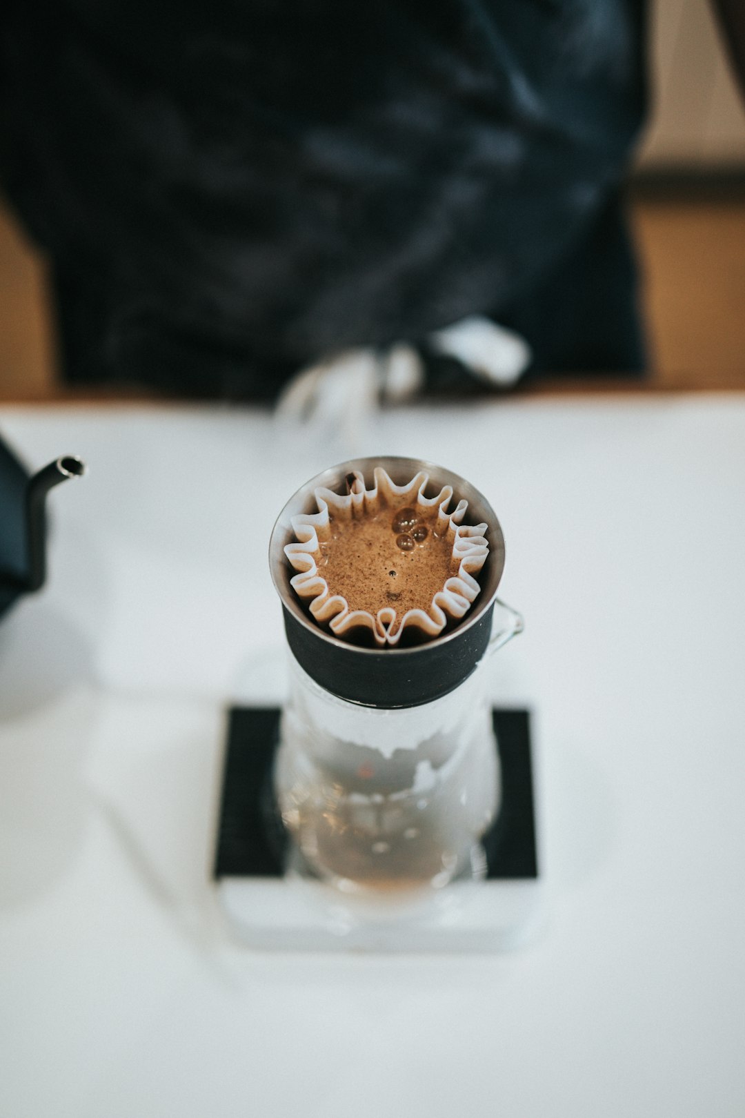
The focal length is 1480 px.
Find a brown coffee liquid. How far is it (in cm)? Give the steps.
Position in the image: (388, 560)
Opposite edges: (317, 564), (458, 562)
Apparent size = √((458 - 317)² + (564 - 562)²) = 141 px
Physical size ≈ 5.9 cm
Distance = focal length × physical size / apparent size = 1480 × 5.9 / 141 = 61.9 cm
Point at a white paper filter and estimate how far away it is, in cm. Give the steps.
Position in the image: (372, 504)
Opposite edges: (285, 551), (483, 562)
Apparent size = √((483 - 285)² + (562 - 551)²) = 198 px
Physical size ≈ 8.2 cm
Distance = focal length × physical size / apparent size = 1480 × 8.2 / 198 = 61.3 cm
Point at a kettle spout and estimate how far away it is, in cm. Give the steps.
Position in the image: (39, 513)
Opposite edges: (25, 588), (57, 459)
Apparent size = √((57 - 25)² + (588 - 459)²) = 133 px
Physical size ≈ 6.4 cm
Distance = focal length × physical size / apparent size = 1480 × 6.4 / 133 = 71.2 cm
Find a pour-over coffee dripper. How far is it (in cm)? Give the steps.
Position in the image: (390, 726)
Opposite edges: (383, 887), (400, 461)
Apparent size = √((400 - 383)² + (887 - 461)²) = 426 px
Physical size ≈ 19.5 cm
Distance = focal length × physical size / apparent size = 1480 × 19.5 / 426 = 67.7 cm
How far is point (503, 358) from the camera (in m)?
0.975
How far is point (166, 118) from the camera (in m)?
0.908
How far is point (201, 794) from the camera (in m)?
0.787
